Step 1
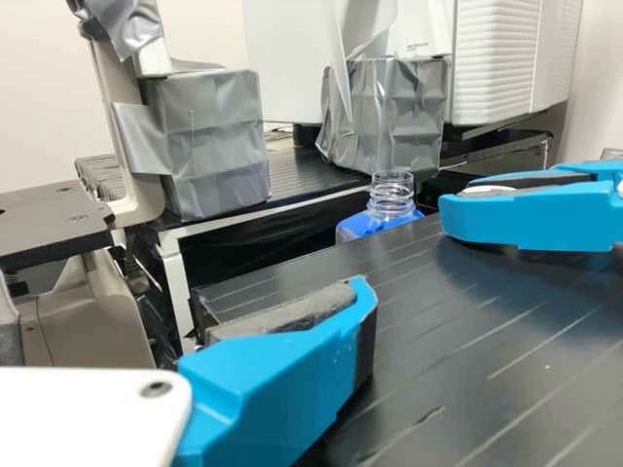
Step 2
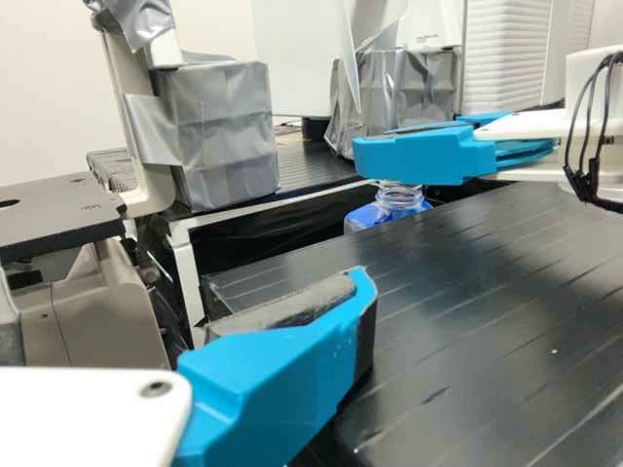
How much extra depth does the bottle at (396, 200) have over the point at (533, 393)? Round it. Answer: 20 centimeters
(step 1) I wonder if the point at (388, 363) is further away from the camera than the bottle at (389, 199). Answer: no
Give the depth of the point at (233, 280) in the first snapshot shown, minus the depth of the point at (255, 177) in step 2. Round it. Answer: -12 centimeters
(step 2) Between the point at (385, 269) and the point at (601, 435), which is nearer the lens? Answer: the point at (601, 435)
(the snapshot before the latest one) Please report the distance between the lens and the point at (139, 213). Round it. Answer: 34 centimeters
